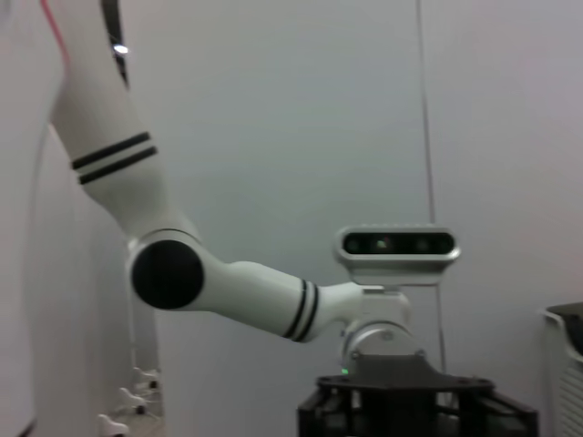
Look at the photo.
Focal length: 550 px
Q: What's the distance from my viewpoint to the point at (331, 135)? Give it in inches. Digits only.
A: 28.1
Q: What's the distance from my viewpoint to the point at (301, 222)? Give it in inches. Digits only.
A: 28.2
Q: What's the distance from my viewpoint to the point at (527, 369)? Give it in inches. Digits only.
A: 28.4
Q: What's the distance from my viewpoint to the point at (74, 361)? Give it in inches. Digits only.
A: 41.3
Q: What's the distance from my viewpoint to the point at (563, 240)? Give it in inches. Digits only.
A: 28.3
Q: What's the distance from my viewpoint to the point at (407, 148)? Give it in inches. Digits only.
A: 28.2
